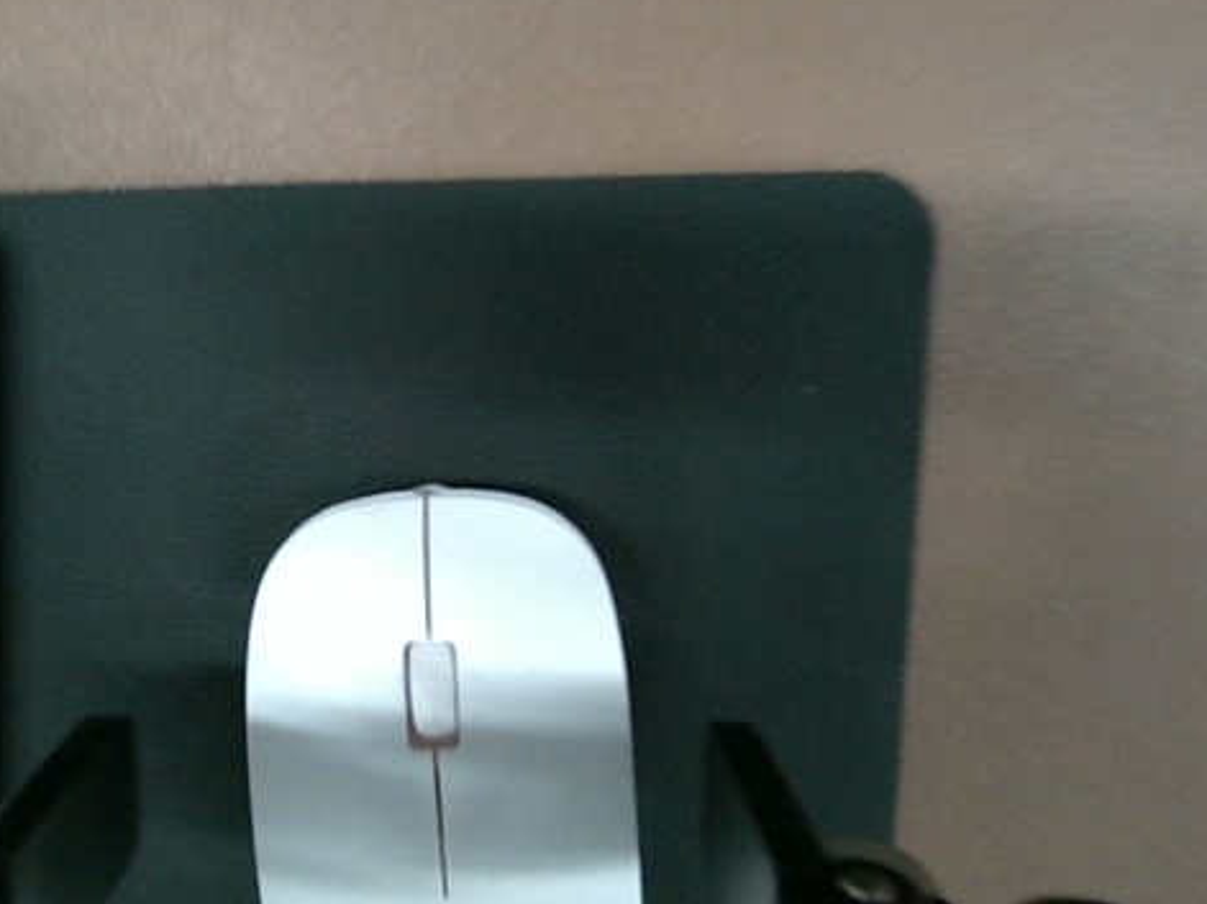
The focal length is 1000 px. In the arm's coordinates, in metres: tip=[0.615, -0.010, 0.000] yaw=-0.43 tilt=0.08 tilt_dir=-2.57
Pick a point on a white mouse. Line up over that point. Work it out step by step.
White mouse: pixel (436, 751)
Where the gripper would land: (420, 780)
Offset right in the picture: about 0.004 m
Offset up in the picture: about 0.012 m
Picture right, in the arm's axes = (cos(yaw), sin(yaw)) = (cos(-0.43), sin(-0.43)) = (0.909, -0.417)
Picture up, in the arm's axes = (-sin(yaw), cos(yaw)) = (0.417, 0.909)
Move = offset right * picture right + offset up * picture up = 0.004 * (0.909, -0.417) + 0.012 * (0.417, 0.909) = (0.009, 0.009) m
Target = tip + move = (0.615, -0.010) + (0.009, 0.009) = (0.624, -0.001) m
Length of the move = sqrt(0.009^2 + 0.009^2) = 0.013 m
Lined up before moving (within 0.02 m)? 0.013 < 0.02, so yes
